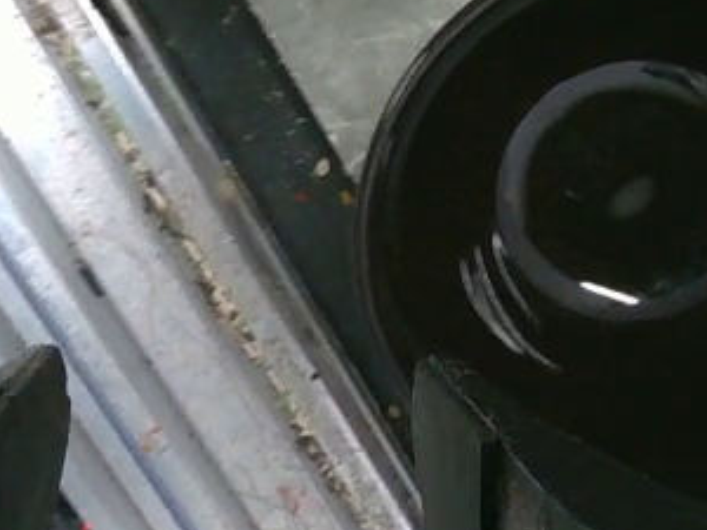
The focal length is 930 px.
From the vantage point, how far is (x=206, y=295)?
0.25 metres

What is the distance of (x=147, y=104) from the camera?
0.23 m

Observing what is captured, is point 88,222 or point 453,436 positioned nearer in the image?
point 453,436

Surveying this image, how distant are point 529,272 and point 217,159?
3.37 inches

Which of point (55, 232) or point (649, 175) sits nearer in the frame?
point (649, 175)

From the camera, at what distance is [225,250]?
24.3cm

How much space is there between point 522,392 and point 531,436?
0.331 ft

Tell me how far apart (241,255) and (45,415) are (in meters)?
0.12

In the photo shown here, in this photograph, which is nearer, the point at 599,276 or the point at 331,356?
the point at 599,276

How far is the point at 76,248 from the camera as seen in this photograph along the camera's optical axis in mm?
248

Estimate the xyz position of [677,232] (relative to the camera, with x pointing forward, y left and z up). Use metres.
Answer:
(0.217, -0.073, 0.007)

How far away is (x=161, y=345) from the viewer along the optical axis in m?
0.25

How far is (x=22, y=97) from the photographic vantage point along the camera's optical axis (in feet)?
0.76

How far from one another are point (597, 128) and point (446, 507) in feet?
0.38

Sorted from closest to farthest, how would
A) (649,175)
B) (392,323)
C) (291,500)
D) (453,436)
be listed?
(453,436), (392,323), (649,175), (291,500)

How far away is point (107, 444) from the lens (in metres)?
0.26

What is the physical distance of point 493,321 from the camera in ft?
0.69

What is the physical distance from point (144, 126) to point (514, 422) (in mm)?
153

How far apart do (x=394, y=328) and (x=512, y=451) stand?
0.09 metres

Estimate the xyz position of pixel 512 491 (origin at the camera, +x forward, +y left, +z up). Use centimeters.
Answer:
(8.9, -1.5, -2.1)

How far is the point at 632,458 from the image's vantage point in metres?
0.20

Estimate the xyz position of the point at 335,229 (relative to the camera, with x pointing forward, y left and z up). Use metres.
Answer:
(0.247, 0.005, 0.009)

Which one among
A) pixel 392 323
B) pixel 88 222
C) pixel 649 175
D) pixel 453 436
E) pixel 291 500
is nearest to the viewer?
pixel 453 436
